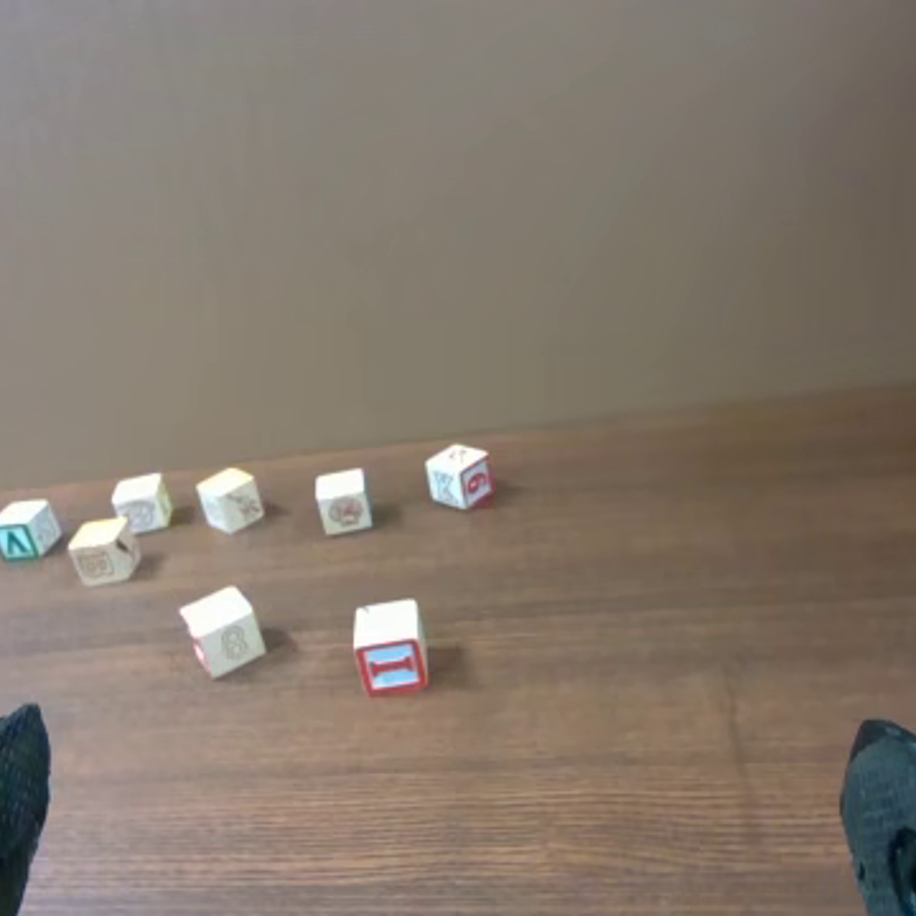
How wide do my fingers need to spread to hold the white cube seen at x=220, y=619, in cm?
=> About 3.1 centimeters, judging by the image.
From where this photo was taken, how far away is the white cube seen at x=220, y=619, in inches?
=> About 16.1 inches from the camera.
